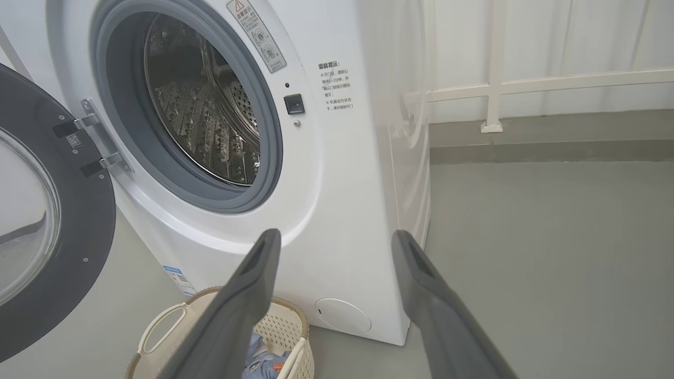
Query: Where in the image do you see the basket, and how far from the camera (in m)?
Result: (150, 354), 0.470 meters
Query: Do you have the white railing in sight? Return a boolean.
Result: True
